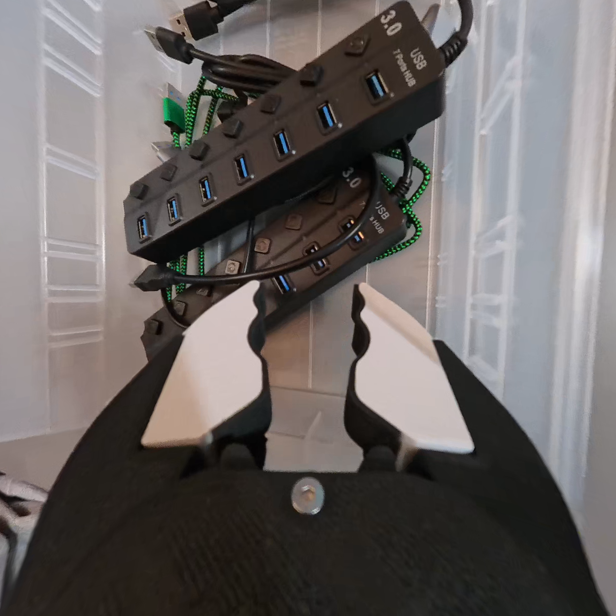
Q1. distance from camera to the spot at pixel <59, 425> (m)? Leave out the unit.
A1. 0.15

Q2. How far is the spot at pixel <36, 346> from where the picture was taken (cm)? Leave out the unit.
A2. 14

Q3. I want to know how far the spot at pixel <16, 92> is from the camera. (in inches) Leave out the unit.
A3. 5

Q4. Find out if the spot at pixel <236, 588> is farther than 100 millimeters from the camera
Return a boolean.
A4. False

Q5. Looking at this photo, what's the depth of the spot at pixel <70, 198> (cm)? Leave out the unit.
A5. 15

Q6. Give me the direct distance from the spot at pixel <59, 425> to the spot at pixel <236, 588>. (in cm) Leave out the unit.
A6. 16

